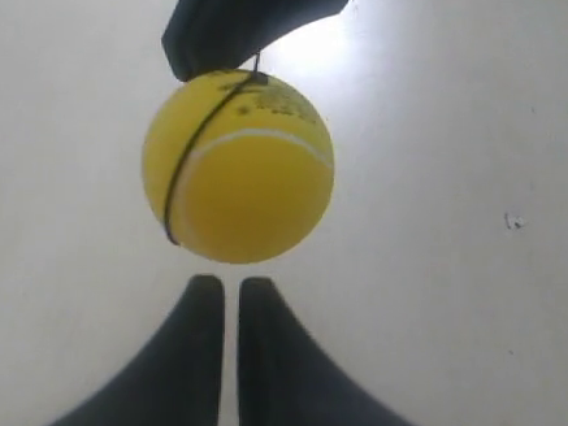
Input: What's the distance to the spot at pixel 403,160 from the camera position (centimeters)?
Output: 33.3 cm.
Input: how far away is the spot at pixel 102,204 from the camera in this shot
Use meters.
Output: 0.266 m.
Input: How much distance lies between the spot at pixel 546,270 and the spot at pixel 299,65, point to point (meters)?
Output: 0.182 m.
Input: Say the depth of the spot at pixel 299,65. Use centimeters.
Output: 38.7 cm.
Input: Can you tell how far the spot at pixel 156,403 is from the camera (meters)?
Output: 0.073 m.
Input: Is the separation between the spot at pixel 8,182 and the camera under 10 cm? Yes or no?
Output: No.
